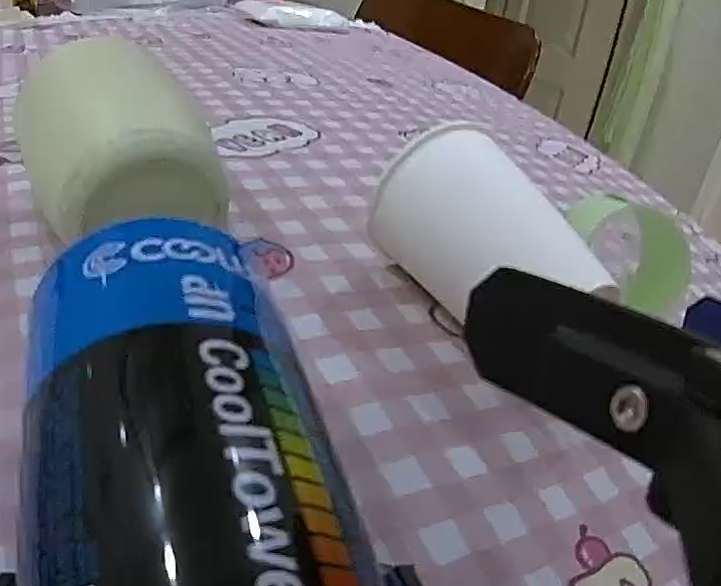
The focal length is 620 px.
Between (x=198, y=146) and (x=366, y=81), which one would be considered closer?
(x=198, y=146)

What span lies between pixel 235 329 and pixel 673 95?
92.77 inches

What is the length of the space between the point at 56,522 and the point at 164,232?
7.1cm

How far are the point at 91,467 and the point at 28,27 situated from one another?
73.7 centimetres

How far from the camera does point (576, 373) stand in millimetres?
83

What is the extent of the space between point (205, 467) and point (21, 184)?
258 millimetres

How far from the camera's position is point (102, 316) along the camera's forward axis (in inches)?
4.30

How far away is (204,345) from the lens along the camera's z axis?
4.11 inches

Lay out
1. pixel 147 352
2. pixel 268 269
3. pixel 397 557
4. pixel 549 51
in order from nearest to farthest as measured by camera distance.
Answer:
pixel 147 352 < pixel 397 557 < pixel 268 269 < pixel 549 51

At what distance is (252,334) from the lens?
0.373 feet

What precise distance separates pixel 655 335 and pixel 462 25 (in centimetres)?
100.0

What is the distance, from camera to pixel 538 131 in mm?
582

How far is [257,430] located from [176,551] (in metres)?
0.026

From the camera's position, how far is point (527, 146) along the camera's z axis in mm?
518

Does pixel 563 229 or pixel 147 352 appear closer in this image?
pixel 147 352

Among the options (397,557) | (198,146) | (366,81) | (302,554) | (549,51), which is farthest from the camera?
(549,51)

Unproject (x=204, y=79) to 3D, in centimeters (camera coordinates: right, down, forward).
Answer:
(-12.0, -18.4, 48.7)

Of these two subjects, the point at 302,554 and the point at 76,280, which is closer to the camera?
the point at 302,554

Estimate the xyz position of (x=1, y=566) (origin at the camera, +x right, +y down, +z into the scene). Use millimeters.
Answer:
(-85, 64, 118)

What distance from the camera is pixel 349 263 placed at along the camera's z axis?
272mm

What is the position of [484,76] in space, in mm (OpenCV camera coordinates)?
(205, -340, 913)

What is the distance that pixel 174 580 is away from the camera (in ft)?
0.227

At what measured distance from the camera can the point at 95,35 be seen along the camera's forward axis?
59.9 centimetres
